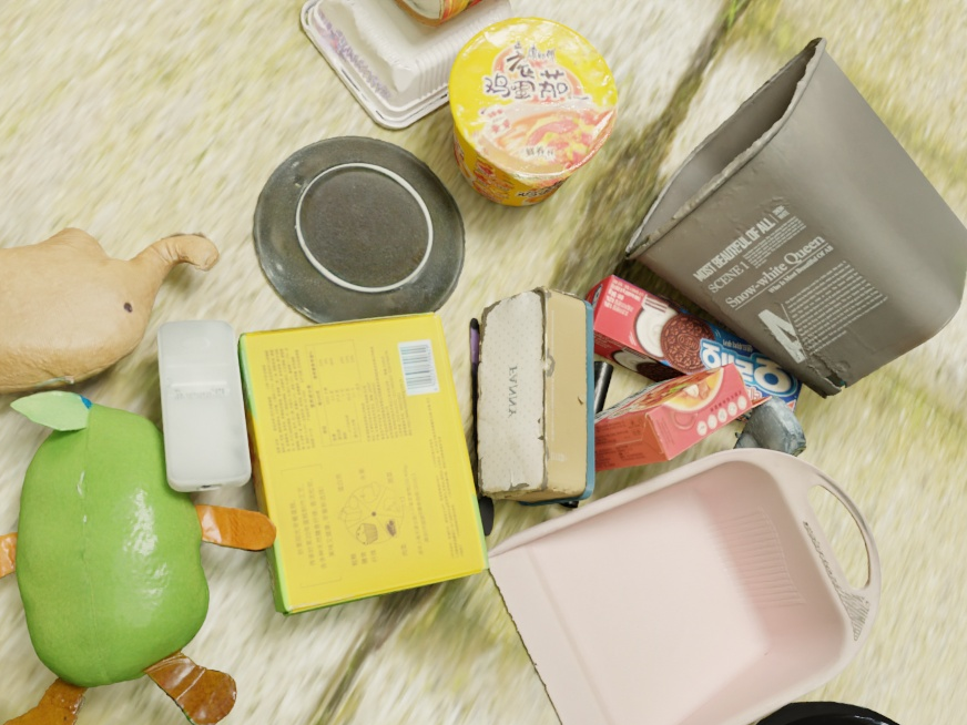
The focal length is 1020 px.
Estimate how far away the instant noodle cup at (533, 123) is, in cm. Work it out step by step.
Edge pixels: (532, 17), (532, 204)
Physical size ≈ 15.9 cm
Size in the image = 204 − 17 = 187 px
Depth = focal length × physical size / size in the image = 1020 × 15.9 / 187 = 86.7 cm
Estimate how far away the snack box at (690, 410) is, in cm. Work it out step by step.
Edge pixels: (595, 469), (754, 389)
Physical size ≈ 14.8 cm
Size in the image = √((754 − 595)² + (469 − 389)²) = 178 px
Depth = focal length × physical size / size in the image = 1020 × 14.8 / 178 = 84.8 cm
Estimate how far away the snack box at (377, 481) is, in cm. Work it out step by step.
Edge pixels: (337, 322), (385, 594)
Physical size ≈ 21.3 cm
Size in the image = √((385 − 337)² + (594 − 322)²) = 276 px
Depth = focal length × physical size / size in the image = 1020 × 21.3 / 276 = 78.7 cm
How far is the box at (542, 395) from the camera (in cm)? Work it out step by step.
Edge pixels: (537, 287), (536, 503)
Physical size ≈ 17.6 cm
Size in the image = √((537 − 536)² + (503 − 287)²) = 216 px
Depth = focal length × physical size / size in the image = 1020 × 17.6 / 216 = 83.1 cm
